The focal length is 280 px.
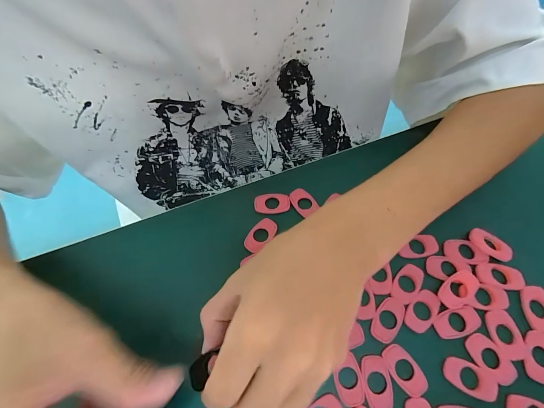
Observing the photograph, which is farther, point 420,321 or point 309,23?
point 309,23

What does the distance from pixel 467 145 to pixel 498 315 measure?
0.13 m

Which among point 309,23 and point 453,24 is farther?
point 309,23

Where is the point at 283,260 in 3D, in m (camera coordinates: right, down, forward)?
(0.006, 0.029, 0.146)

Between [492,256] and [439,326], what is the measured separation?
2.91 inches

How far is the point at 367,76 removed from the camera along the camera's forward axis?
0.813ft

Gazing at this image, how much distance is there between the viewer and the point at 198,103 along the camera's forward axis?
26.8 cm

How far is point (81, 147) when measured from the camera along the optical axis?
0.25 metres

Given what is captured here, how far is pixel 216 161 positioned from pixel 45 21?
183 mm

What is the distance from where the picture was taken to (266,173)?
1.154ft

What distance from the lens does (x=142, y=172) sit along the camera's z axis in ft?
0.96

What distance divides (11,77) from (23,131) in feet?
0.15

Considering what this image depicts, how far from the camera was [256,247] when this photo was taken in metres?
0.24

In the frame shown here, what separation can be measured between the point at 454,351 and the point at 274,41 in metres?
0.27

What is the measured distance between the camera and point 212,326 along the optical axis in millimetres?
168

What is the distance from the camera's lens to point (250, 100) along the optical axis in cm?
26.0

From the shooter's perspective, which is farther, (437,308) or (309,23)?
(309,23)

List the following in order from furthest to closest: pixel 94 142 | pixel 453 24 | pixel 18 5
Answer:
pixel 94 142 > pixel 453 24 > pixel 18 5

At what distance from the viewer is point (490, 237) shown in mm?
228

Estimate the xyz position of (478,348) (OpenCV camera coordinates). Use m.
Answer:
(0.145, 0.102, 0.199)

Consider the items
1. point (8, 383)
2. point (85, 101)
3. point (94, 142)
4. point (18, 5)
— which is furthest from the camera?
point (94, 142)

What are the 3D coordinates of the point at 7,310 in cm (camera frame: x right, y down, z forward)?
(-13.8, 5.6, 14.7)

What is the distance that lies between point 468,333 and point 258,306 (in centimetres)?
16.9
